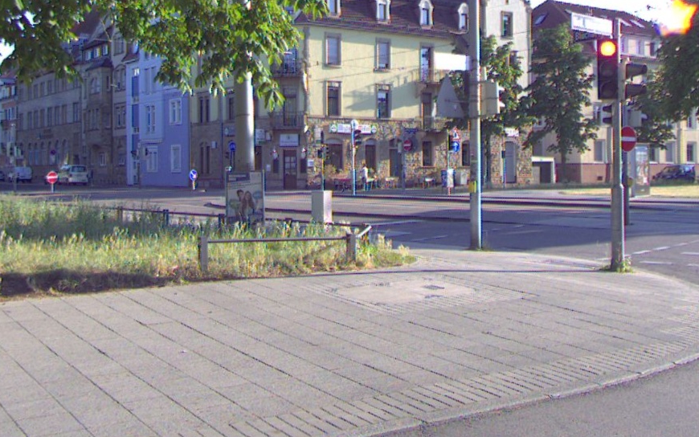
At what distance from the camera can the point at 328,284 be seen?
27.5ft

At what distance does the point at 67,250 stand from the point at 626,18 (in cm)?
8017

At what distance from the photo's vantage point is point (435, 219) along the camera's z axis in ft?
65.6

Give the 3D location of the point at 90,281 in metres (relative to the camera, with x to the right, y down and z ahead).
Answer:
(-2.62, 0.62, 7.89)

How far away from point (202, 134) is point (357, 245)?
53.2 metres

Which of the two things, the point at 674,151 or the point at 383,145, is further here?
the point at 674,151

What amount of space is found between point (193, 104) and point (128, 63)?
45.6ft

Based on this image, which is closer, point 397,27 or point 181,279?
point 181,279

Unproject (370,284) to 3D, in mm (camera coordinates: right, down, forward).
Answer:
(207, 666, 8569)

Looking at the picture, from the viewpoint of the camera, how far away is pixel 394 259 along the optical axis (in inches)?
402

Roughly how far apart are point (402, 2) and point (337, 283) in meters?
55.4

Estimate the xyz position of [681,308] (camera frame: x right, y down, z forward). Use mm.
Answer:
(3193, 816, 8053)

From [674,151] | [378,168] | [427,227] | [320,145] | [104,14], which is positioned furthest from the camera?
[674,151]

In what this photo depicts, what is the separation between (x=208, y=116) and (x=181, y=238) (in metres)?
51.4

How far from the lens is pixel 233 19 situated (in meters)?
10.6

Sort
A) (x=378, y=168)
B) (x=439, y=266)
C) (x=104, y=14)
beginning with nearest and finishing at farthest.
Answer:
(x=439, y=266)
(x=104, y=14)
(x=378, y=168)

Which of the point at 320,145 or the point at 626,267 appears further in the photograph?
the point at 320,145

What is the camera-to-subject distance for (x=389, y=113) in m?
59.7

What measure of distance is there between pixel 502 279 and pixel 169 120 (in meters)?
61.3

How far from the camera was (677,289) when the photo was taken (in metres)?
9.17

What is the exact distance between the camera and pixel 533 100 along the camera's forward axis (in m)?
50.1

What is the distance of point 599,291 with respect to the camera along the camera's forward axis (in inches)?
343

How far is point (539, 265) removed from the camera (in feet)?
35.3
